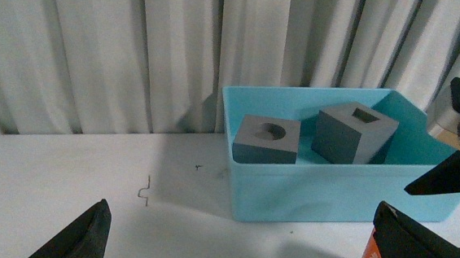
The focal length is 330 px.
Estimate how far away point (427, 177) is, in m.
0.298
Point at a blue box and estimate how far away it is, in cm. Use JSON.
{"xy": [312, 189], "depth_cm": 40.1}
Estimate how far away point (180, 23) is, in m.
0.508
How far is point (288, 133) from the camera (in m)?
0.471
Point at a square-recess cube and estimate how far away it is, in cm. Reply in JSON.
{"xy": [355, 133], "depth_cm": 49.1}
